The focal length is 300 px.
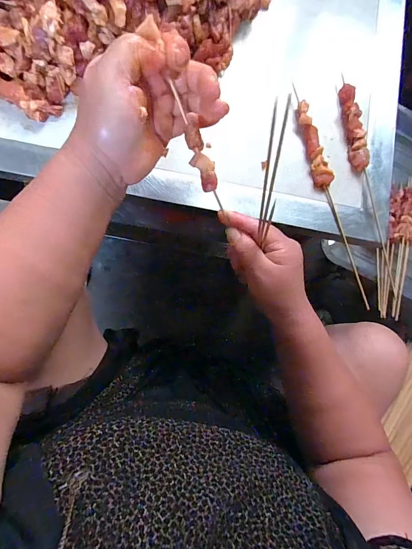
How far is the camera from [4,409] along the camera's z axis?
0.217 metres

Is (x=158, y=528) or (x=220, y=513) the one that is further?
(x=220, y=513)

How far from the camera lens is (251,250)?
310 millimetres

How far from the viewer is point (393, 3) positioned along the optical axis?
43.3cm

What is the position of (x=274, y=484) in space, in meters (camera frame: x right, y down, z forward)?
(0.056, 0.174, 0.246)

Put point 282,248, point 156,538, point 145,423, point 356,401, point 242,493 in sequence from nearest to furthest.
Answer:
point 156,538 → point 242,493 → point 145,423 → point 282,248 → point 356,401

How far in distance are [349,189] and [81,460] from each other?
39.7 cm

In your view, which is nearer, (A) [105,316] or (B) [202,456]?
(B) [202,456]

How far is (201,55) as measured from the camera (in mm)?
364

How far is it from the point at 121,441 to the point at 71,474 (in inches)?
1.62

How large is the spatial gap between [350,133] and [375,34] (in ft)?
0.536

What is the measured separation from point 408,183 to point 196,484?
660mm

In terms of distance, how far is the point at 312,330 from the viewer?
334 millimetres

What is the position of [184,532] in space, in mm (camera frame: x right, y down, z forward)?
(-15, 169, 193)

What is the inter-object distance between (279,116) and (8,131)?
0.317m

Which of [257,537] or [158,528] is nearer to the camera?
[158,528]

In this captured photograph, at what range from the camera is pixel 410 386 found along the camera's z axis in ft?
2.061

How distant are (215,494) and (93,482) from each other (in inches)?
3.54

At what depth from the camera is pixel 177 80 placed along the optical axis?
0.819 feet

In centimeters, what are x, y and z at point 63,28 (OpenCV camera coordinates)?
(-14.4, -24.8, 30.6)

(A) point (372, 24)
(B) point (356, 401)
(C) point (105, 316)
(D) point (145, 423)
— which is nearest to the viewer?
(D) point (145, 423)

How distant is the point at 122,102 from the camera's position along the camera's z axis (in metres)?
0.214

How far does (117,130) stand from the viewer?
22.1 cm
